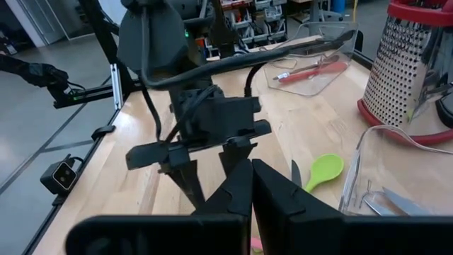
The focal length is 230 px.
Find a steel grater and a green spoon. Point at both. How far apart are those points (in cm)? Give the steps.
Steel grater: at (411, 75), depth ≈ 33.1 cm
Green spoon: at (328, 165), depth ≈ 36.3 cm
Difference in the image plane ≈ 17.3 cm
Depth difference = 36.3 − 33.1 = 3.2 cm
Distance = √(difference in the image plane² + depth difference²) = √(17.3² + 3.2²) = 17.6 cm
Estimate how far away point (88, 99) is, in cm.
82.1
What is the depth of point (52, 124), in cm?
272.5
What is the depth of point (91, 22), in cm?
66.5
